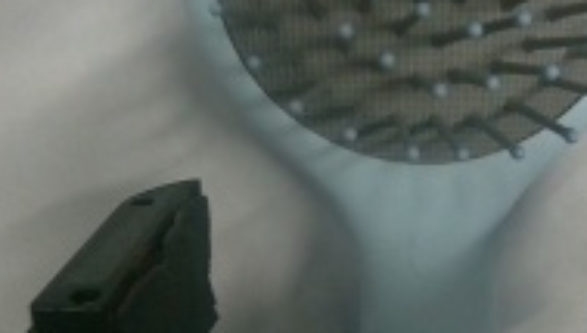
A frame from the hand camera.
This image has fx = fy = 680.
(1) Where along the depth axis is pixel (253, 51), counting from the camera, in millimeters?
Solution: 93
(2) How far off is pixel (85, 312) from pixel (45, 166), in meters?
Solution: 0.062
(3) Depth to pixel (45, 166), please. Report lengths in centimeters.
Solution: 12.1
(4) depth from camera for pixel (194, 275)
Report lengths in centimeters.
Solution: 9.1
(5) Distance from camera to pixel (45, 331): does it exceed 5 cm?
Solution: yes
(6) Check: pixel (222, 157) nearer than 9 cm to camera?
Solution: no
